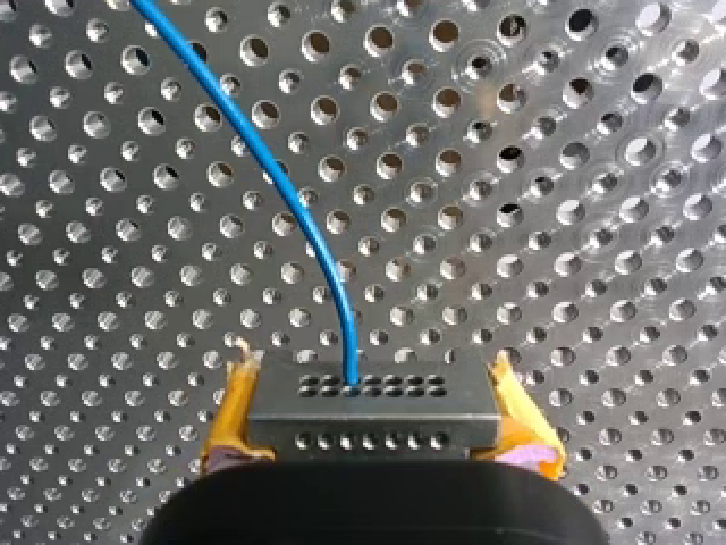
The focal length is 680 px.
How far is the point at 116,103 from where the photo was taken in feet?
0.768

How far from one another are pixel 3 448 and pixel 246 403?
25.9cm

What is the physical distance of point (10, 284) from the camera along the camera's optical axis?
11.00 inches

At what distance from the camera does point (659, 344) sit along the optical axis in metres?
0.254

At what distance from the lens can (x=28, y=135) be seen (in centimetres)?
24.3

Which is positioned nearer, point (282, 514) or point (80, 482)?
point (282, 514)

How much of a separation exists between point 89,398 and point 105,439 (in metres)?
0.022

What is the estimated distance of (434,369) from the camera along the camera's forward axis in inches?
4.88

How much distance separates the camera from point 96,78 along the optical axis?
23.0cm

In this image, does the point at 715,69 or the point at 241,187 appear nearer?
the point at 715,69

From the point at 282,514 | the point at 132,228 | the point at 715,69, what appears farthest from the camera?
the point at 132,228

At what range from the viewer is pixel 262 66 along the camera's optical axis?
222 mm

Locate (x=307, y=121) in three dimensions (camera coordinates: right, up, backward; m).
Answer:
(-0.018, 0.050, -0.229)

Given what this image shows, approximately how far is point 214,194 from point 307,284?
4.8cm

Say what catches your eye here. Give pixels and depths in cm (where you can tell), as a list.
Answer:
- dark grey connector (373,414): 11.1 cm
- blue cable (298,214)

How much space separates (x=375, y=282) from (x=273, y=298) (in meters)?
0.042

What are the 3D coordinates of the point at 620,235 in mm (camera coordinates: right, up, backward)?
(88, 13, -235)

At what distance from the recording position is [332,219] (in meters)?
0.249
